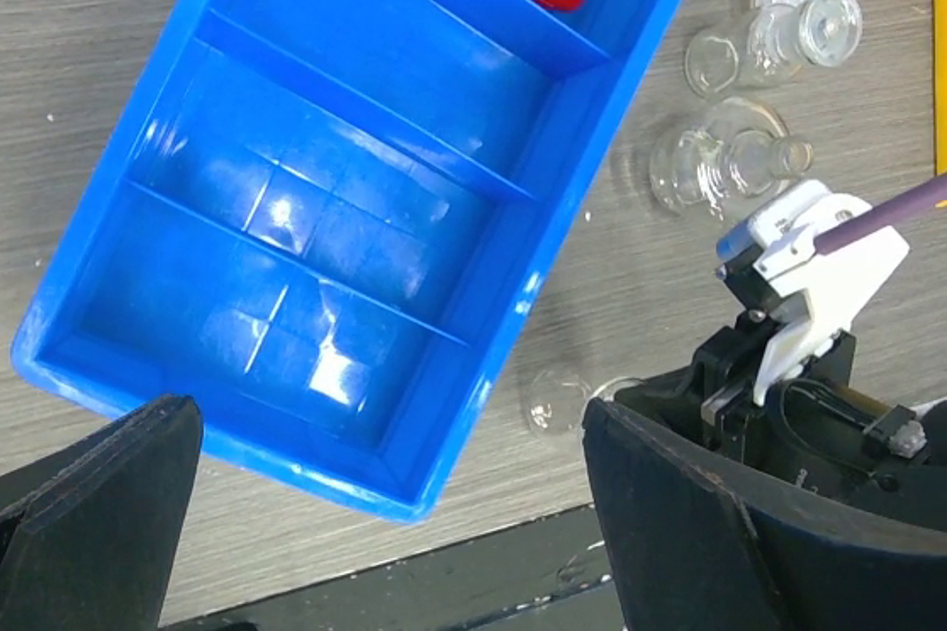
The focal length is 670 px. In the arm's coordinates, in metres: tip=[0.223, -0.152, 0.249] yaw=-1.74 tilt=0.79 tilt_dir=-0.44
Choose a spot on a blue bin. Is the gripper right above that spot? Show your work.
Blue bin: pixel (353, 156)
Going straight down, the gripper lands at: (283, 310)
Gap right in the image: about 0.039 m
Gap up in the image: about 0.085 m
Image right, in the arm's axes = (cos(yaw), sin(yaw)) = (cos(-1.74), sin(-1.74)) = (-0.168, -0.986)
Image up, in the arm's axes = (-sin(yaw), cos(yaw)) = (0.986, -0.168)
Move = gap right * image right + gap up * image up = 0.039 * (-0.168, -0.986) + 0.085 * (0.986, -0.168) = (0.077, -0.053) m
Goal = tip + move = (0.223, -0.152) + (0.077, -0.053) = (0.300, -0.205) m
Length of the move = sqrt(0.077^2 + (-0.053)^2) = 0.093 m
Lined up (within 0.02 m)? 0.093 >= 0.02, so no
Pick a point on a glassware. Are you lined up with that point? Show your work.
Glassware: pixel (756, 50)
Going straight down, the gripper lands at: (283, 310)
Gap right in the image: about 0.261 m
Gap up in the image: about 0.148 m
Image right, in the arm's axes = (cos(yaw), sin(yaw)) = (cos(-1.74), sin(-1.74)) = (-0.168, -0.986)
Image up, in the arm's axes = (-sin(yaw), cos(yaw)) = (0.986, -0.168)
Move = gap right * image right + gap up * image up = 0.261 * (-0.168, -0.986) + 0.148 * (0.986, -0.168) = (0.102, -0.282) m
Goal = tip + move = (0.223, -0.152) + (0.102, -0.282) = (0.325, -0.434) m
Length of the move = sqrt(0.102^2 + (-0.282)^2) = 0.300 m
Lined up (within 0.02 m)? 0.300 >= 0.02, so no
